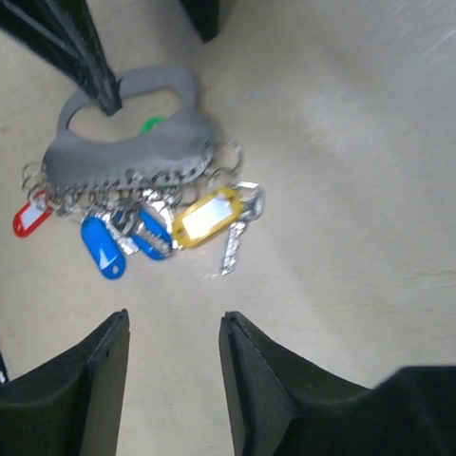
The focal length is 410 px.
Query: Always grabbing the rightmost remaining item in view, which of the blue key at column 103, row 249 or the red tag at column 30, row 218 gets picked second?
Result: The red tag.
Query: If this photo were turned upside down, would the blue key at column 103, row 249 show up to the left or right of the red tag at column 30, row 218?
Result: Left.
